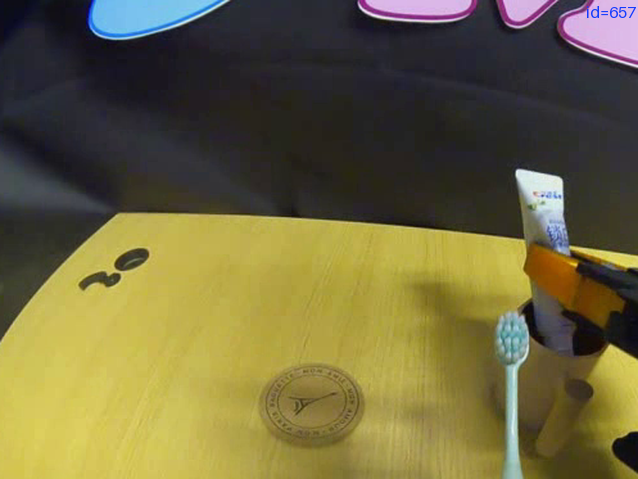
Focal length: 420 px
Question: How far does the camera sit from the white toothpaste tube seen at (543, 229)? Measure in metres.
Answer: 0.231 metres.

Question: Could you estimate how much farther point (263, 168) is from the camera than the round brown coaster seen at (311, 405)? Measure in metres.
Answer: 0.237 metres.

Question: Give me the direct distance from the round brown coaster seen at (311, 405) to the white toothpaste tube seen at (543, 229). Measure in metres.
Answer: 0.236 metres.

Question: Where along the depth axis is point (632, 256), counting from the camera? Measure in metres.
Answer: 0.484 metres.

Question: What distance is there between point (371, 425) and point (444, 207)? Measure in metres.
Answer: 0.353 metres.

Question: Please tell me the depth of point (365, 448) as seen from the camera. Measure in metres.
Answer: 0.270 metres.

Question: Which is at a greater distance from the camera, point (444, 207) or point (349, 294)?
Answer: Point (444, 207).

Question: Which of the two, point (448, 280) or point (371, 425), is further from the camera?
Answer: Point (448, 280).

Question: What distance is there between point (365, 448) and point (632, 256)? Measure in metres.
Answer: 0.513 metres.

